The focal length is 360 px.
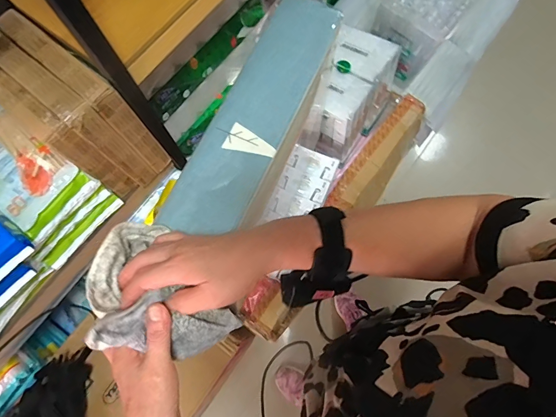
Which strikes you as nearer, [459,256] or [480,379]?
[480,379]

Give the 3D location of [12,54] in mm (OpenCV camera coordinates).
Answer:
(-467, -271, 619)

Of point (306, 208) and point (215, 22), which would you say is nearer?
point (306, 208)

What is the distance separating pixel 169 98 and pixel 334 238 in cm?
72.8

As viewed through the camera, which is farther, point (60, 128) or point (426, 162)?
point (426, 162)

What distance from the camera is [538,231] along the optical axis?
26.7cm

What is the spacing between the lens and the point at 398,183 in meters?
2.57

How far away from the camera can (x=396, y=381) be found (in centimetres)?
25.7

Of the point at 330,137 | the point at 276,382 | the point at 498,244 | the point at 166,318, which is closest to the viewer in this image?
the point at 498,244

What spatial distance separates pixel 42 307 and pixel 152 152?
48.0 centimetres

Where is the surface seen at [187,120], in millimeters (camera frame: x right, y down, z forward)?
(-268, -263, 1066)

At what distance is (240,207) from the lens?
1.380ft

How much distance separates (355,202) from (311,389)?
0.51 m

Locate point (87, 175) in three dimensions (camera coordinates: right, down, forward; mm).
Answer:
(-371, -66, 698)

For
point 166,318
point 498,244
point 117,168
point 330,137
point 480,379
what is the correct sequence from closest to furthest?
1. point 480,379
2. point 498,244
3. point 166,318
4. point 117,168
5. point 330,137

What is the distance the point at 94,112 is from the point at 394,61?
2.106 ft

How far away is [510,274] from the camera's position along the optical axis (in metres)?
0.26

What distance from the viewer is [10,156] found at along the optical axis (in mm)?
693

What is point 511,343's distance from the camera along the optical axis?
0.22 meters

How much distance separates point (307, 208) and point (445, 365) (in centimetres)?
56.1

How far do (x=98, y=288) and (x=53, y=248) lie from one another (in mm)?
520

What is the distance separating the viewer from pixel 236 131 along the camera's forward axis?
43.7 centimetres

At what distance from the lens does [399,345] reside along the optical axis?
28.5 cm
